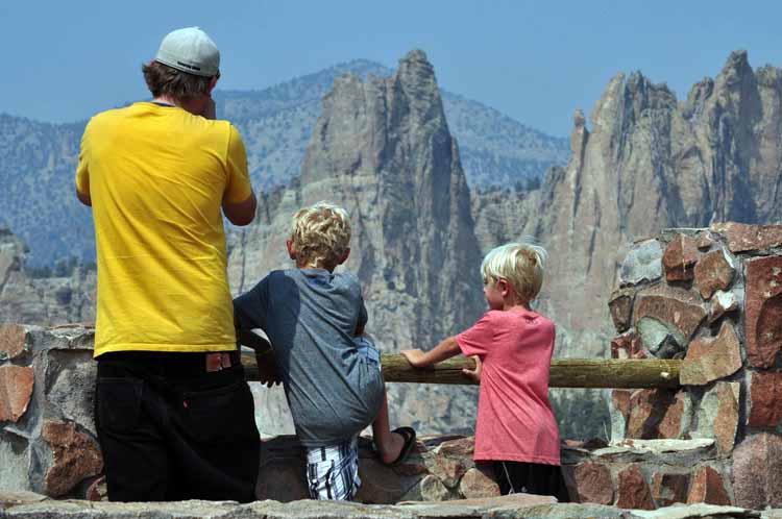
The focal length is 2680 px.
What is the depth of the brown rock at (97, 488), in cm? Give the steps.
Edge pixels: (100, 476), (100, 501)
Real size ≈ 8.1 cm
Size in pixels = 501 - 476 = 25 px
Distance = focal length * real size / size in pixels = 2680 * 8.1 / 25 = 868.3 cm
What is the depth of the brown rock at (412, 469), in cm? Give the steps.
Edge pixels: (392, 469), (428, 470)
Real size ≈ 13.0 cm
Size in pixels = sqrt((428 - 392)^2 + (470 - 469)^2) = 36 px
Distance = focal length * real size / size in pixels = 2680 * 13.0 / 36 = 967.8 cm
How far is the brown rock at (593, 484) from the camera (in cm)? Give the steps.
Edge pixels: (568, 481), (612, 481)
Real size ≈ 17.1 cm
Size in pixels = 612 - 568 = 44 px
Distance = focal length * real size / size in pixels = 2680 * 17.1 / 44 = 1041.5 cm
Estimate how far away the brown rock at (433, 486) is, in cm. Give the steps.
Edge pixels: (420, 493), (451, 493)
Real size ≈ 11.2 cm
Size in pixels = 451 - 420 = 31 px
Distance = focal length * real size / size in pixels = 2680 * 11.2 / 31 = 968.3 cm
